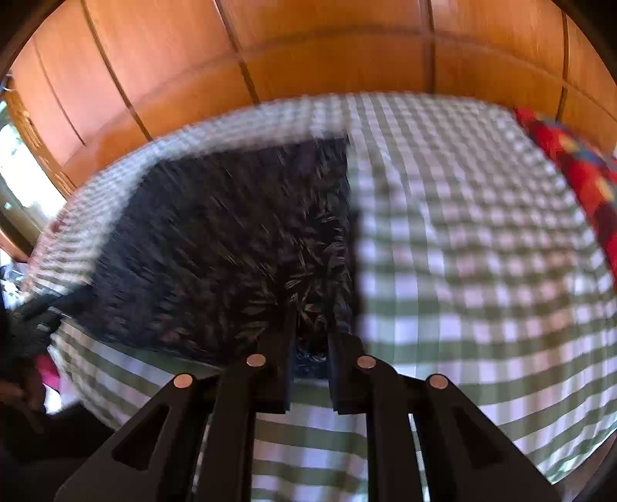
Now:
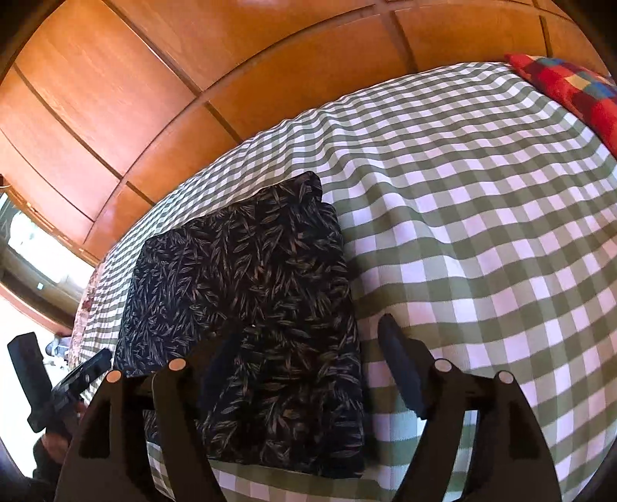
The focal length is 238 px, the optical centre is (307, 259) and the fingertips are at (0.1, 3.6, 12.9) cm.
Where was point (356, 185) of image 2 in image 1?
[365, 161]
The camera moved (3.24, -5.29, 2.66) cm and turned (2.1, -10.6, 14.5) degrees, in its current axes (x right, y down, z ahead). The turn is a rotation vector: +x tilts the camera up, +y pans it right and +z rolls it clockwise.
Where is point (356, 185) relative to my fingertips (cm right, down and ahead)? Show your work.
Match in image 1: (365, 161)
Lens distortion: too large to triangulate
Depth ≈ 19.1 cm
Right of the camera ≈ 4.1 cm
Down from the camera ≈ -6.2 cm
From the fingertips = (right, down, depth) - fingertips = (4.1, -6.2, 19.1) - (0.1, 3.6, 12.9) = (4.0, -9.8, 6.2) cm
Is that point where the fingertips would close? no
